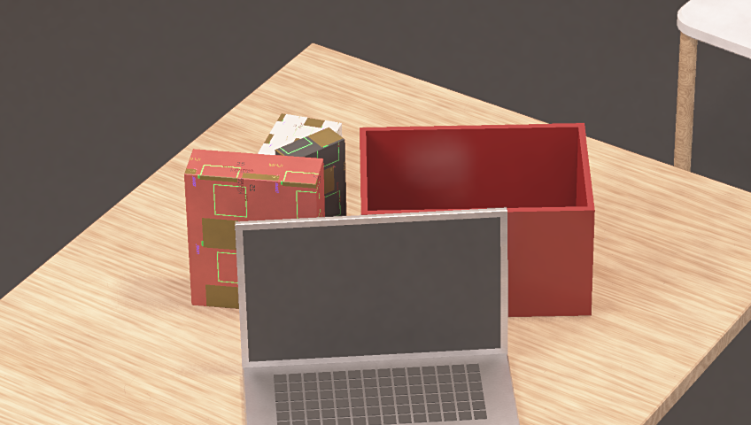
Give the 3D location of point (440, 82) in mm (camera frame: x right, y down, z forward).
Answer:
(119, -238, 5855)

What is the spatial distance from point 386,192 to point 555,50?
169.1 centimetres

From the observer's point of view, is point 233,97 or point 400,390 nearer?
point 400,390

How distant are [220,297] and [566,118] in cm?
167.0

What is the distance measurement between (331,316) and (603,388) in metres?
0.36

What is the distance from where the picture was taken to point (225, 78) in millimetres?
5876

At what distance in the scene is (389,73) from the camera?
15.322 feet

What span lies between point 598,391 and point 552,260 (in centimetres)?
19.0

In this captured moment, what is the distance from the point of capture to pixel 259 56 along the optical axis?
5.94 m

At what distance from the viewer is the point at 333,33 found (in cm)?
599.7

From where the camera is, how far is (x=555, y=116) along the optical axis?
576.0 cm

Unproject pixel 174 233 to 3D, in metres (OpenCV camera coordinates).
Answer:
(-0.275, 0.028, 4.351)

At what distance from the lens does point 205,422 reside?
13.187 ft

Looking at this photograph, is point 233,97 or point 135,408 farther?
point 233,97

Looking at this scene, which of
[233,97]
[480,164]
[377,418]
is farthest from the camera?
[233,97]

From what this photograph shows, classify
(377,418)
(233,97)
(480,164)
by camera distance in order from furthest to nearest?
(233,97) > (480,164) > (377,418)

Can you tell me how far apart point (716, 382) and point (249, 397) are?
51.20 inches

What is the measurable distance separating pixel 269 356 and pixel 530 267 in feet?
1.18

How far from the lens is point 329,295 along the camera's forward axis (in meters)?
4.05

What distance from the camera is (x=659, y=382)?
4.07 m

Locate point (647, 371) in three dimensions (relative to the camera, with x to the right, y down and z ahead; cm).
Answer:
(34.9, 20.4, 409.2)

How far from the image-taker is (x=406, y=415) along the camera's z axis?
4005mm
